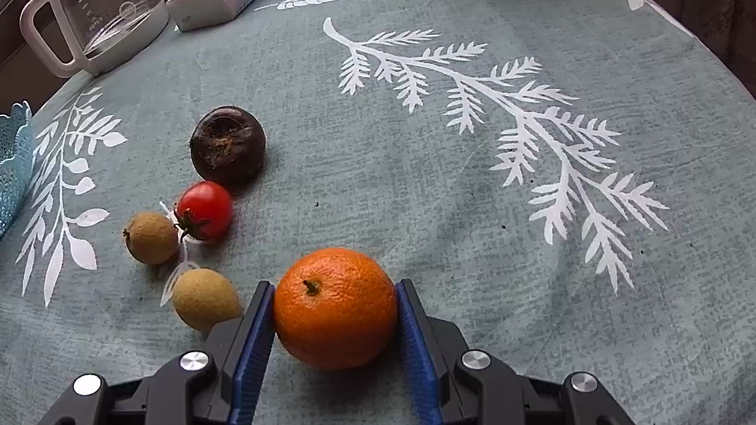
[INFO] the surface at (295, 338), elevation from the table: 2.6 cm
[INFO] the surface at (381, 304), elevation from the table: 2.4 cm
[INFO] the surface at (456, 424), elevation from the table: 4.5 cm
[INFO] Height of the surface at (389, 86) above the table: 0.0 cm
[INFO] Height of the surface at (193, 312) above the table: 1.7 cm
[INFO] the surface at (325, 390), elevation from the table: 0.0 cm
